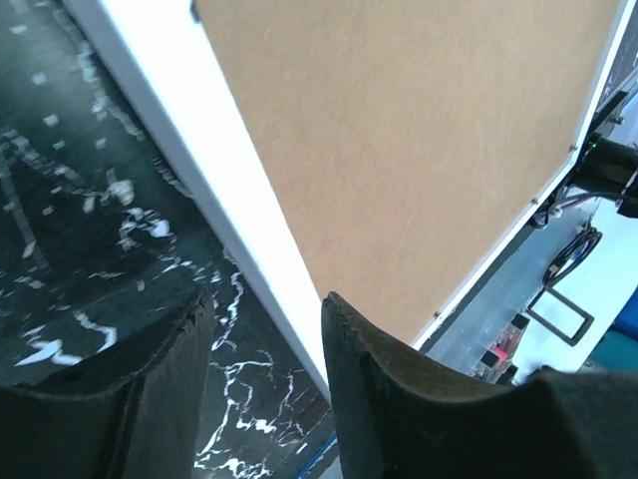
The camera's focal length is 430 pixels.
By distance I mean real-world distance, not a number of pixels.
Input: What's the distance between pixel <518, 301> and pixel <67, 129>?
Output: 88.5 centimetres.
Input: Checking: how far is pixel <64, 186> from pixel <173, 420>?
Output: 7.2 centimetres.
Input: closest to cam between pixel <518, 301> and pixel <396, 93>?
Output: Pixel <396, 93>.
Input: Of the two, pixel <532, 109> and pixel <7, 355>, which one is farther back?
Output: Pixel <532, 109>.
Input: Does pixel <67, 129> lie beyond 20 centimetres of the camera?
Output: No.
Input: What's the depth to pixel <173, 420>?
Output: 8.9 centimetres.
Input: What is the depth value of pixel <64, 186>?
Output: 11.4 centimetres.
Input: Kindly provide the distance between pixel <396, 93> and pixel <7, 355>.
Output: 18.7 centimetres.
